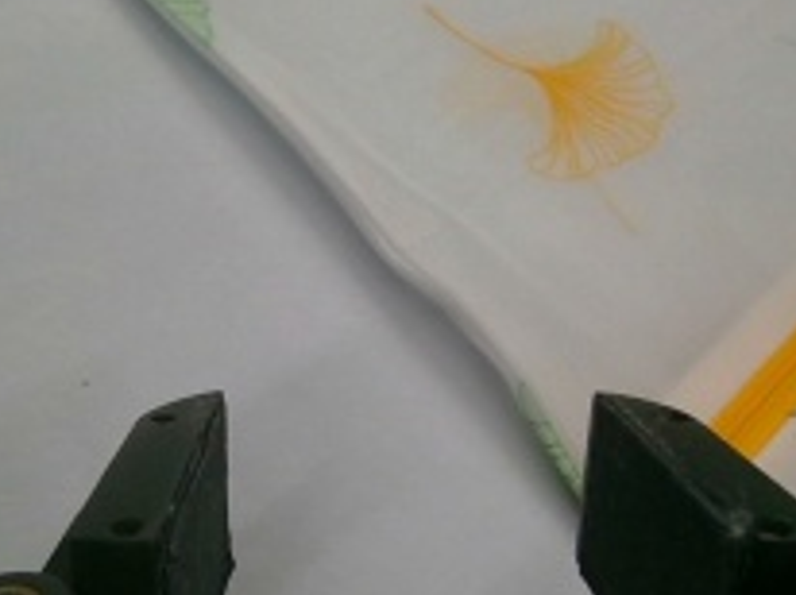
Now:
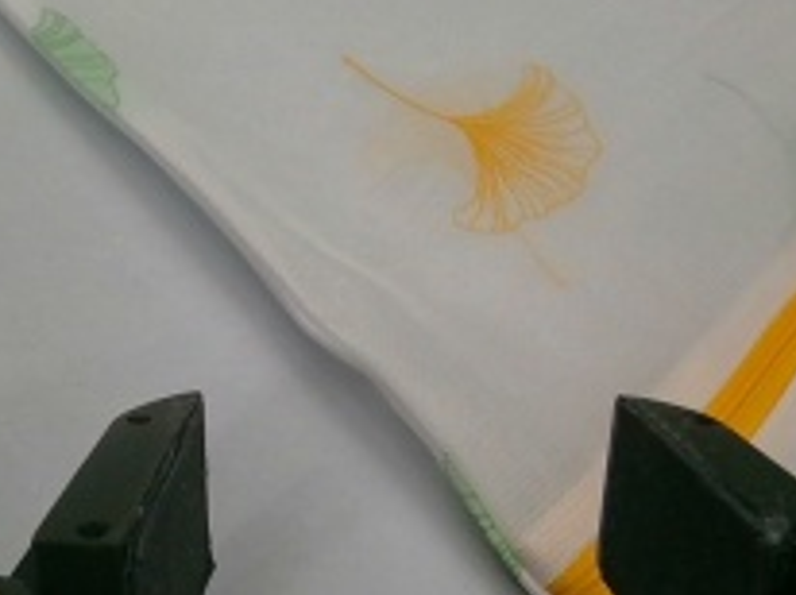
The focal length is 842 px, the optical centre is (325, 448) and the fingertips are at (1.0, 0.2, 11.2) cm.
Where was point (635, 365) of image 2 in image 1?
[704, 311]
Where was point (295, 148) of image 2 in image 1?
[377, 89]
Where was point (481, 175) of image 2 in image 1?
[555, 124]
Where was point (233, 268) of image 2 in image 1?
[317, 201]
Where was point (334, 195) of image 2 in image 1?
[414, 135]
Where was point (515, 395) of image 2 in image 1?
[587, 332]
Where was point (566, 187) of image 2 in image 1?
[638, 139]
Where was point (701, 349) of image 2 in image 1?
[768, 301]
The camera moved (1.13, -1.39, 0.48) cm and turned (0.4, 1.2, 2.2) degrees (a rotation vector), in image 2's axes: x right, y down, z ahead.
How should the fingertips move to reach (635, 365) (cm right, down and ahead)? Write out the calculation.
Same point in image 1: (704, 311)
Lens distortion: small
Corrected for the turn = (704, 311) rotated by (-0.4, -1.2, -2.2) degrees = (677, 304)
Disparity in y = 304 - 365 = -61 px
Pixels from centre = 304 - 448 = -144 px
Depth = (focal length * move down - pixels from centre * move ahead) / disparity = (842 * (-1.39) - (-144) * 0.48) / (-61) = (-1170.38 - (-69.12)) / (-61) = -1101.26 / (-61) = 18.1 cm
Right of the camera = (x - centre x) * depth / focal length = (635 - 325) * 18.1 / 842 = 6.7 cm
Down from the camera = (y - centre y) * depth / focal length = (365 - 448) * 18.1 / 842 = -1.8 cm
From the fingertips = (right, down, depth) - fingertips = (6.7, -1.8, 18.1) - (1.0, 0.2, 11.2) = (5.7, -2.0, 6.9) cm
If I closed now, would that point be between the fingertips? no
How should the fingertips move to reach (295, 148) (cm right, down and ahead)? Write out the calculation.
Same point in image 1: (377, 89)
Lens distortion: small
Corrected for the turn = (377, 89) rotated by (-0.4, -1.2, -2.2) degrees = (346, 95)
Disparity in y = 95 - 148 = -53 px
Pixels from centre = 95 - 448 = -353 px
Depth = (focal length * move down - pixels from centre * move ahead) / disparity = (842 * (-1.39) - (-353) * 0.48) / (-53) = (-1170.38 - (-169.44)) / (-53) = -1000.94 / (-53) = 18.9 cm
Right of the camera = (x - centre x) * depth / focal length = (295 - 325) * 18.9 / 842 = -0.7 cm
Down from the camera = (y - centre y) * depth / focal length = (148 - 448) * 18.9 / 842 = -6.7 cm
From the fingertips = (right, down, depth) - fingertips = (-0.7, -6.7, 18.9) - (1.0, 0.2, 11.2) = (-1.7, -6.9, 7.7) cm
If I closed now, would that point be between the fingertips? no
